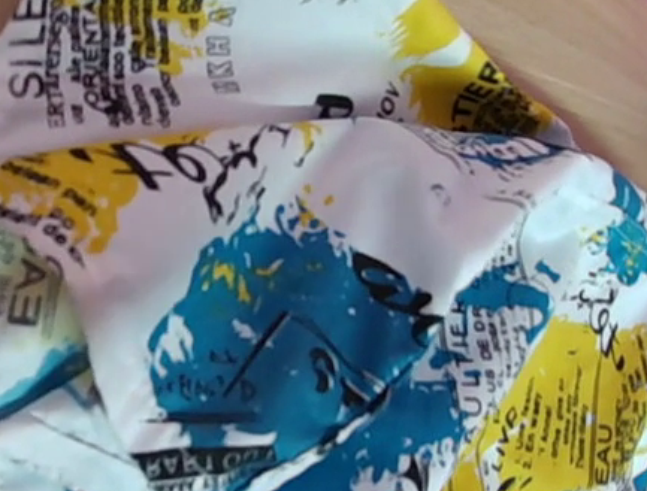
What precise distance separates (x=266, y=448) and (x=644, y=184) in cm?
35.0

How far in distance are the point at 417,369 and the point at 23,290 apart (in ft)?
0.340

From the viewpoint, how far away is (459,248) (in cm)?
15.7

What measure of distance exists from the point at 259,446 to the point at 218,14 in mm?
118

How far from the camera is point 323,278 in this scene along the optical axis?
14.9cm

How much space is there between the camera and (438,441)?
0.162 metres

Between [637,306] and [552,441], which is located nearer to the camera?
[552,441]

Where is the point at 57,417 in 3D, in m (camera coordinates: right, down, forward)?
(-0.060, 0.039, 0.130)

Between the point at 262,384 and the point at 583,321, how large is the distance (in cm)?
15.6

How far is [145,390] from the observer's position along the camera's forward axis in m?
0.123

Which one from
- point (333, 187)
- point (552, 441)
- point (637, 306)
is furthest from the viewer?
point (637, 306)

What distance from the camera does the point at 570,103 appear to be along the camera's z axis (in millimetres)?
309

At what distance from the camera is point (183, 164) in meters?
0.137

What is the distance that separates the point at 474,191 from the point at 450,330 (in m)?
0.040

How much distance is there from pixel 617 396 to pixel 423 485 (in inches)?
5.18

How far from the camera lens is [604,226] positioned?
0.740ft

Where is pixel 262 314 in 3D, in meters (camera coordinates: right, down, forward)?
(-0.014, 0.015, 0.140)

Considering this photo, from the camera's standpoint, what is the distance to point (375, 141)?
0.169 metres

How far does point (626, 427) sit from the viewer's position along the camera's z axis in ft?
0.779

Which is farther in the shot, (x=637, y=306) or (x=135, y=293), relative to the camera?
(x=637, y=306)

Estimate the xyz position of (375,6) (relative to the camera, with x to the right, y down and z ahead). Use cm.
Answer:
(1.8, -7.5, 18.9)

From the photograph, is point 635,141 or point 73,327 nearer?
point 73,327

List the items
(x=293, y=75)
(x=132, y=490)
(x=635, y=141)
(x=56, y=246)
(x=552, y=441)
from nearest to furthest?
(x=56, y=246)
(x=132, y=490)
(x=293, y=75)
(x=552, y=441)
(x=635, y=141)
